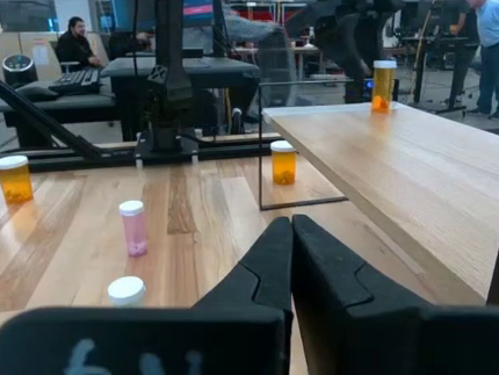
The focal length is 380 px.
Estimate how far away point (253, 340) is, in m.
0.035
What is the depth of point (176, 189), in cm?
61.9
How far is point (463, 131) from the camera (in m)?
0.380
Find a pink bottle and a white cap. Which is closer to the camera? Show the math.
Pink bottle: pixel (131, 207), depth ~ 42.2 cm
White cap: pixel (127, 288), depth ~ 28.4 cm
Depths: 28.4 < 42.2
Closer: white cap
